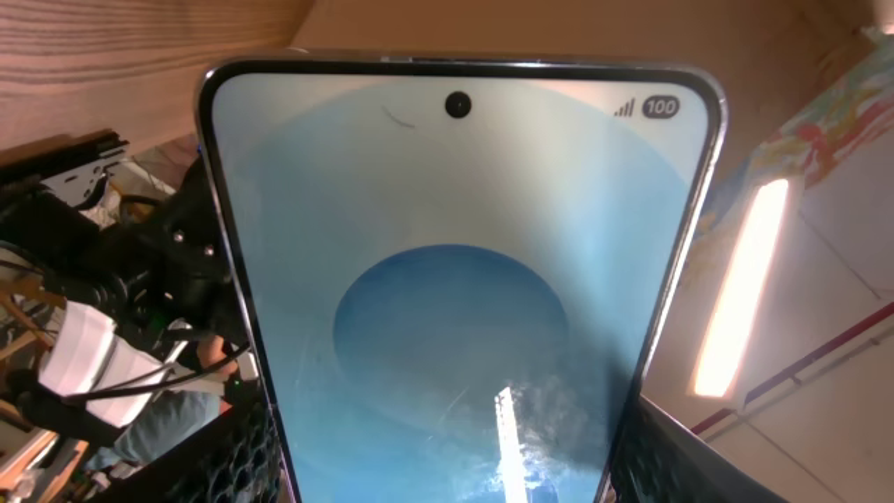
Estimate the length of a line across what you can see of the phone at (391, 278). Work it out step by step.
True size: about 7.1 cm
Edge pixels: (235, 278), (675, 278)
Size in the image = 675 - 235 = 440 px
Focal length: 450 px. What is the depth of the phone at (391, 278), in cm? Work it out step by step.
Distance from the camera = focal length * true size / size in the image = 450 * 7.1 / 440 = 7.3 cm
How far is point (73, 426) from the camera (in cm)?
45.9
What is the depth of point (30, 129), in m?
0.409
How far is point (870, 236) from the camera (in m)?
2.191
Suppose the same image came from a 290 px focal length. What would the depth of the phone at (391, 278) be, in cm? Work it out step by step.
Distance from the camera = focal length * true size / size in the image = 290 * 7.1 / 440 = 4.7 cm
